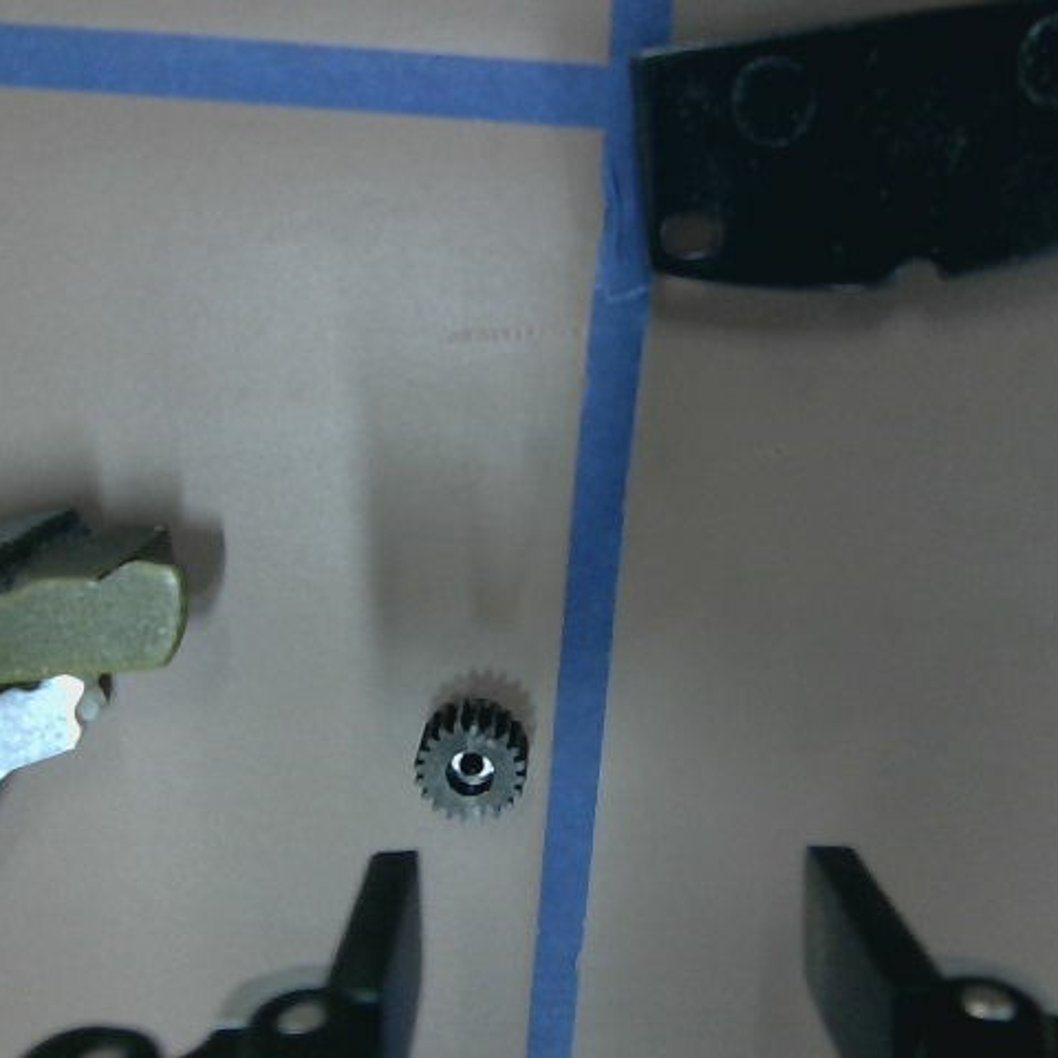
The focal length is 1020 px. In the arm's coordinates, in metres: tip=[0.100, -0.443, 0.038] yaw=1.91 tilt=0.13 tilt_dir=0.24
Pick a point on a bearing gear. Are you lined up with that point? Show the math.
Bearing gear: at (472, 754)
Going straight down, the gripper lands at: (595, 757)
Error right in the picture ≈ -0.025 m
Error up in the picture ≈ 0.004 m
Picture right, in the arm's axes = (cos(yaw), sin(yaw)) = (cos(1.91), sin(1.91)) = (-0.333, 0.943)
Picture up, in the arm's axes = (-sin(yaw), cos(yaw)) = (-0.943, -0.333)
Move = error right × picture right + error up × picture up = -0.025 × (-0.333, 0.943) + 0.004 × (-0.943, -0.333) = (0.005, -0.025) m
Target = tip + move = (0.100, -0.443) + (0.005, -0.025) = (0.105, -0.468) m
Length of the move = √(0.005² + (-0.025)²) = 0.025 m
Lined up (within 0.02 m)? 0.025 ≥ 0.02, so no
